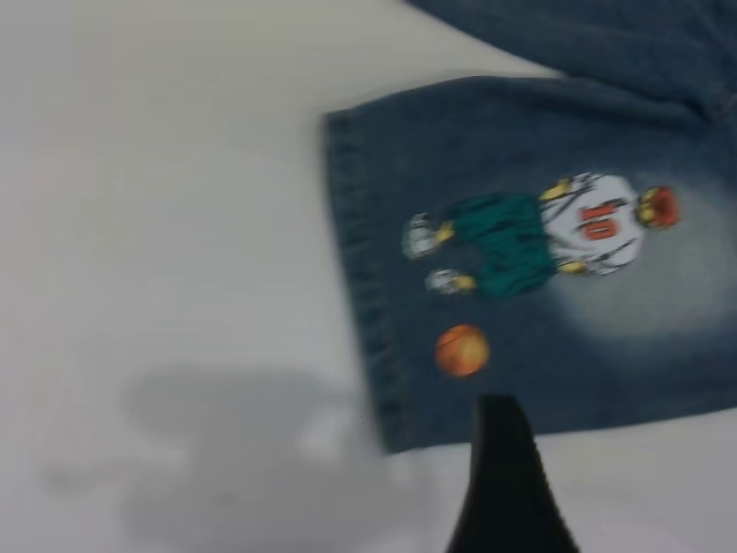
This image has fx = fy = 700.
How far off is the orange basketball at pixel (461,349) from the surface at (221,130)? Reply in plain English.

Somewhere around 7 inches.

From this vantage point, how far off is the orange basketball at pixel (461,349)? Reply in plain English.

That's 14 inches.

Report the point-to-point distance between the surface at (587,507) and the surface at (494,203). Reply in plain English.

That's roughly 6 inches.

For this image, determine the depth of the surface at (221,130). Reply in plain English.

15 inches or so.

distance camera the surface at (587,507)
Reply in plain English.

Roughly 14 inches.

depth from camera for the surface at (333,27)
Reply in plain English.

Estimated at 16 inches.

